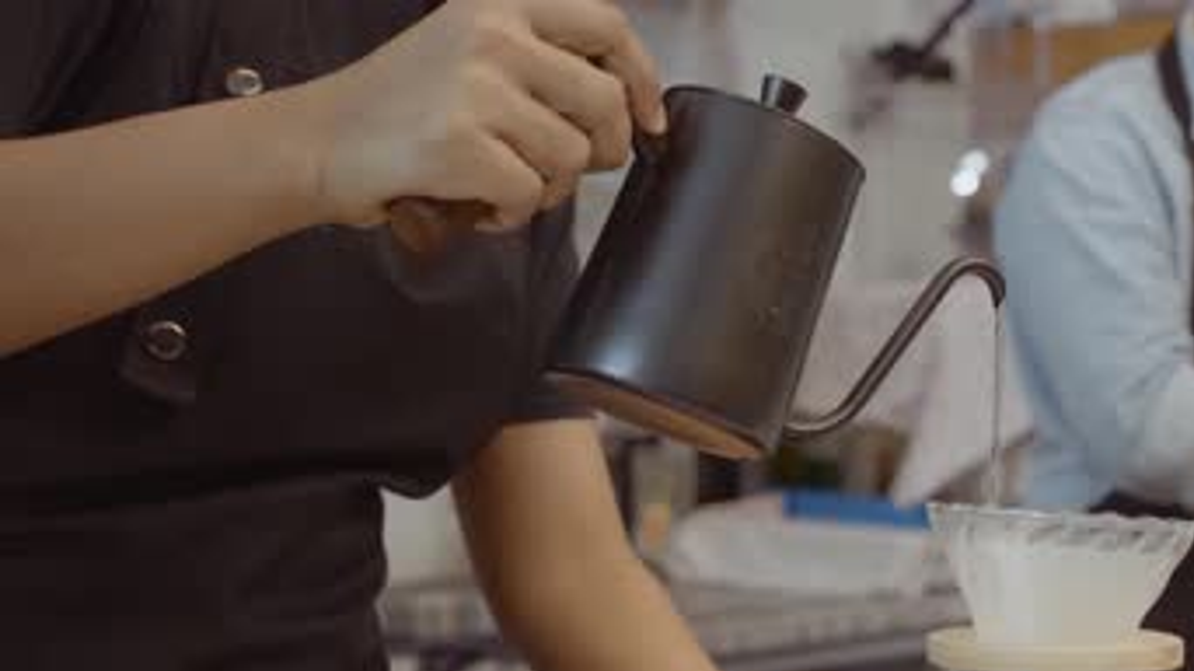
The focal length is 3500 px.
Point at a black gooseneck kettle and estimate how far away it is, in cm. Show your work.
Position in the image: (724, 277)
Edge pixels: (658, 431), (804, 92)
Span in pixels = √((804 - 658)² + (431 - 92)²) = 369 px
Physical span ≈ 14.1 cm
Distance from the camera = focal length · physical span / span in pixels = 3500 · 14.1 / 369 = 133.7 cm
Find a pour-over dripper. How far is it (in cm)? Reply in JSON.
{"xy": [1056, 592], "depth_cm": 142.3}
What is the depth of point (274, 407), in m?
1.585
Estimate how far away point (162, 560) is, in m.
1.554
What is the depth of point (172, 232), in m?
1.345
